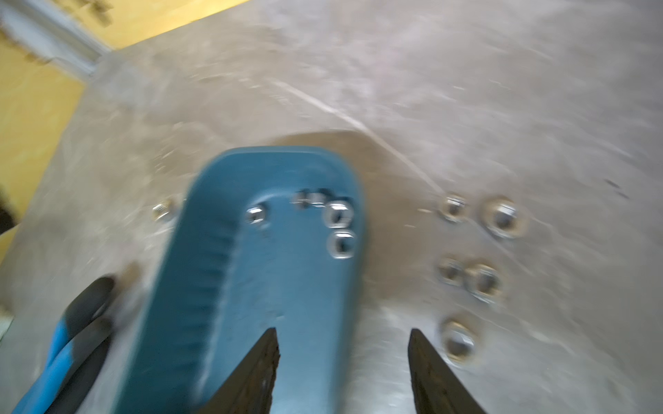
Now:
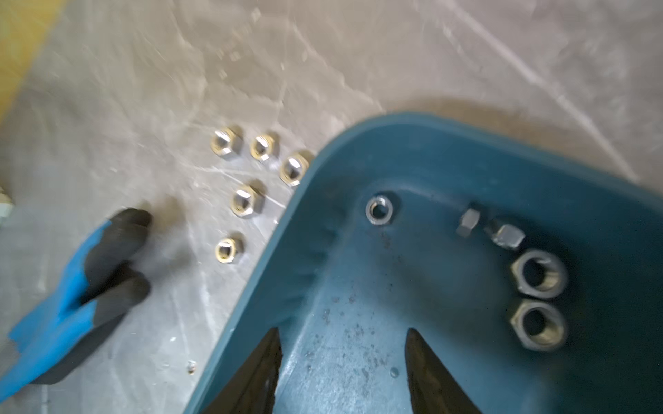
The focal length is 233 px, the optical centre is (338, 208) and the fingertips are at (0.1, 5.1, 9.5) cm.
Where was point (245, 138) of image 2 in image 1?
[177, 203]
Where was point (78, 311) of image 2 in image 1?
[60, 352]
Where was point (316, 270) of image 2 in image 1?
[221, 268]
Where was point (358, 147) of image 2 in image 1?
[215, 177]
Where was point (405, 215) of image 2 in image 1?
[274, 212]
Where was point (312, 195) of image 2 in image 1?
[192, 213]
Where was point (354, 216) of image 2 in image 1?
[242, 225]
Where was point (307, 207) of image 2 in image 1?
[193, 219]
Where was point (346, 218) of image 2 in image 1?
[237, 227]
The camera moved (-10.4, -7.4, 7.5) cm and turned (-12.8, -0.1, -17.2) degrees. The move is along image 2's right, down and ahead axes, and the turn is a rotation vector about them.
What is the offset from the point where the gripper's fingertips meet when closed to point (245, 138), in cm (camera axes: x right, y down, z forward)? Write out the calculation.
In image 1: (177, 203)
Lens distortion: small
Without the rotation = (177, 203) rotated by (12.8, 0.1, 17.2) degrees = (186, 100)
Shift in x = 186 − 245 = -59 px
Pixels from centre = 186 − 338 = -152 px
Depth = (focal length × move right − pixels from centre × move ahead) / shift = (233 × (-10.4) − (-152) × 7.5) / (-59) = (-2423.2 − (-1140)) / (-59) = -1283.2 / (-59) = 21.7 cm
Right of the camera ≈ -8.7 cm
Down from the camera ≈ -6.0 cm
From the fingertips = (right, down, depth) − fingertips = (-8.7, -6.0, 21.7) − (0.1, 5.1, 9.5) = (-8.8, -11.1, 12.2) cm
Between the fingers? no
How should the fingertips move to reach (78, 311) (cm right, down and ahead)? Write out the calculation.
In image 1: (60, 352)
Lens distortion: small
Without the rotation = (60, 352) rotated by (12.8, 0.1, 17.2) degrees = (59, 210)
Shift in y = 210 − 311 = -101 px
Pixels from centre = 210 − 208 = 2 px
Depth = (focal length × move down − pixels from centre × move ahead) / shift = (233 × (-7.4) − 2 × 7.5) / (-101) = (-1724.2 − 15) / (-101) = -1739.2 / (-101) = 17.2 cm
Right of the camera ≈ -19.2 cm
Down from the camera ≈ 7.1 cm
From the fingertips = (right, down, depth) − fingertips = (-19.2, 7.1, 17.2) − (0.1, 5.1, 9.5) = (-19.3, 2.0, 7.7) cm
Between the fingers? no
